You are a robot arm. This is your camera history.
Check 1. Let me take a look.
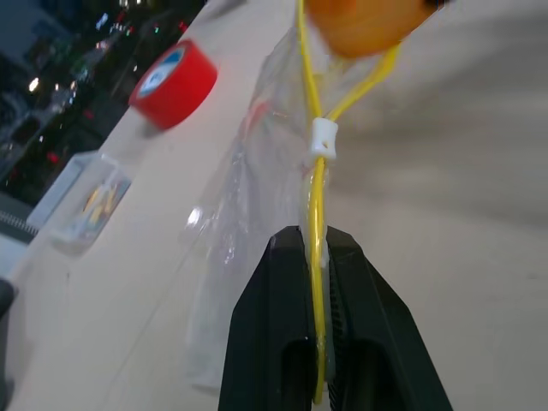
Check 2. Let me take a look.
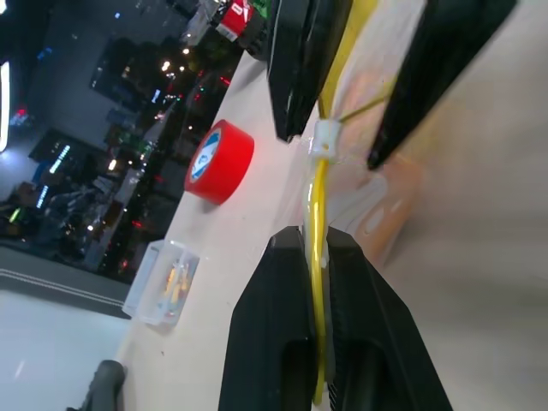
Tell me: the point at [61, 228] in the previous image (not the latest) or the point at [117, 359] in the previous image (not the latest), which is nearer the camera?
The point at [117, 359] in the previous image (not the latest) is the nearer one.
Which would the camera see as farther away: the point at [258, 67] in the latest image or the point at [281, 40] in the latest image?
The point at [258, 67] in the latest image, I'd say.
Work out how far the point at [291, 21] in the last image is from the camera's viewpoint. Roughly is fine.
It's about 8 centimetres away.
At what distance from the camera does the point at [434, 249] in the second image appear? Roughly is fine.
Roughly 16 centimetres from the viewpoint.
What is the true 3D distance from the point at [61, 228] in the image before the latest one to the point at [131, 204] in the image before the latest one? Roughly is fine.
Straight line: 11 centimetres.
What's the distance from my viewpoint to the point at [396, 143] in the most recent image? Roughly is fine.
The point at [396, 143] in the most recent image sits about 8 centimetres away.
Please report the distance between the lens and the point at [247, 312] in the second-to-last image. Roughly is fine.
The camera is 6 centimetres from the point at [247, 312] in the second-to-last image.
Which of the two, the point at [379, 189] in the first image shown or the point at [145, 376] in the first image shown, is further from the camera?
The more distant is the point at [145, 376] in the first image shown.
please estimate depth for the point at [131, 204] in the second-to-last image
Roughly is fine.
About 35 centimetres.
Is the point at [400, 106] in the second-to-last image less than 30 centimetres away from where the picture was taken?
Yes
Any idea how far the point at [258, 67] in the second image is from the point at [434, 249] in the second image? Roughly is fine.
About 47 centimetres, straight-line.
